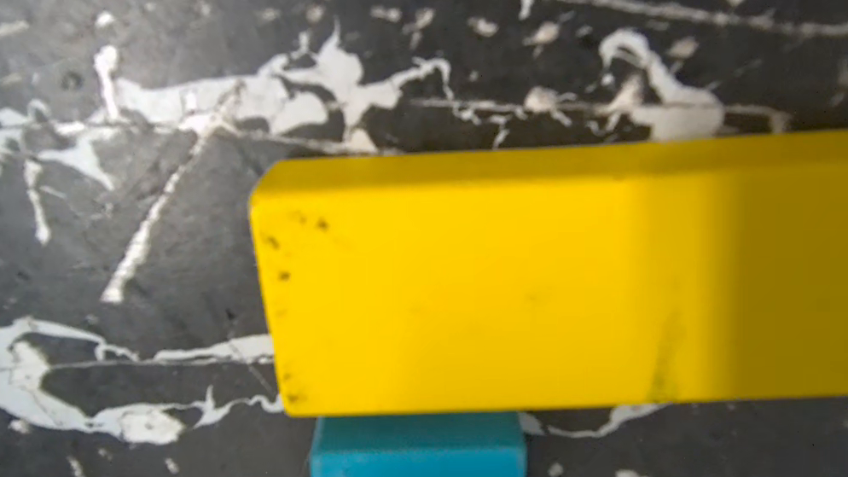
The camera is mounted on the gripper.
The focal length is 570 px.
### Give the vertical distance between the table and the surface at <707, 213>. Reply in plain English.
Its height is 0.6 inches.

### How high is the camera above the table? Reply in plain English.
The camera is at 3.0 inches.

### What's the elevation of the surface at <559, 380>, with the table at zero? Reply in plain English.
It's 0.6 inches up.

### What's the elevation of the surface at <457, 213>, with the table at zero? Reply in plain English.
Its height is 0.6 inches.

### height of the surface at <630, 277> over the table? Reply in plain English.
It's 0.6 inches up.

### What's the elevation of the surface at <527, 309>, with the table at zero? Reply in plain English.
Its height is 0.6 inches.

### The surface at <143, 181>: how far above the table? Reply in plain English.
It's 0.0 inches up.

